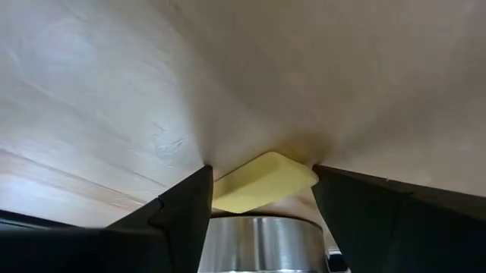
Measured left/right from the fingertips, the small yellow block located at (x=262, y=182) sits 2 mm to the left.
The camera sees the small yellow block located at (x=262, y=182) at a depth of 106 mm.
